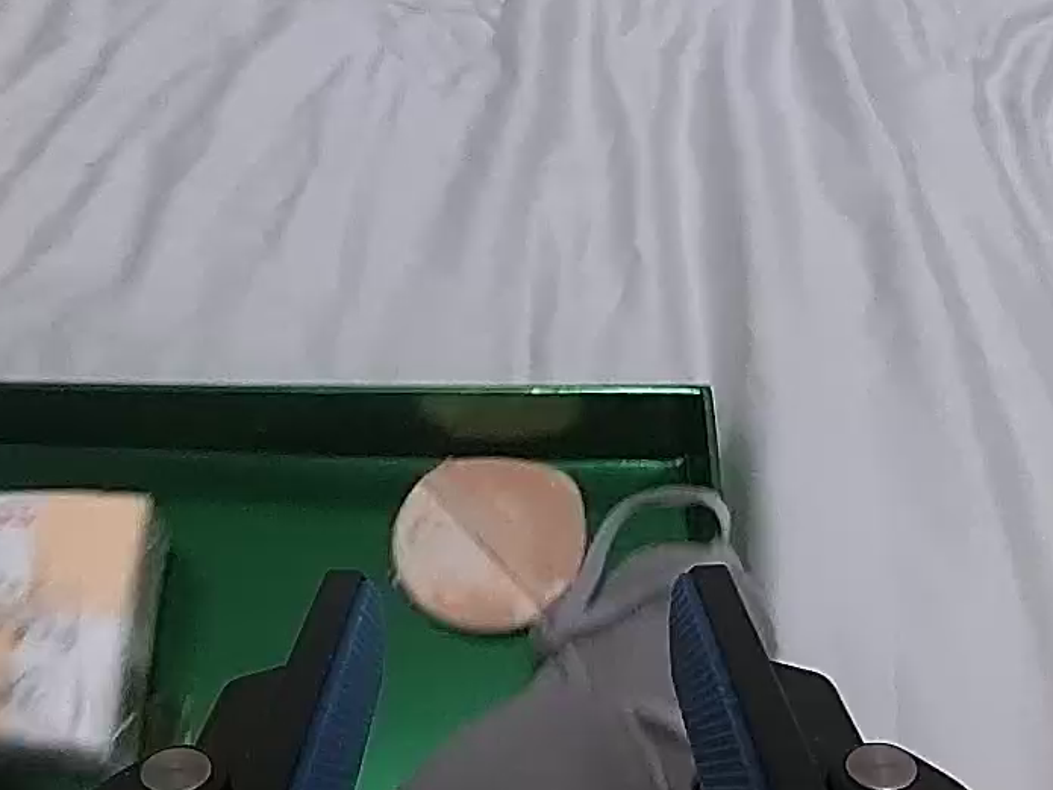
Q1. To pass between the round peach puff and the yellow-and-white tissue pack without going around either, which side of the round peach puff should the fingers skim past, left or right?
A1. left

Q2. A point one quarter of the way from the yellow-and-white tissue pack toward the round peach puff lies on which side of the yellow-and-white tissue pack, right or left?
A2. right

Q3. Which way does the shiny green tray near (238, 419) travel if it's shoved outward, away from the photo's middle, left or right?
A3. left

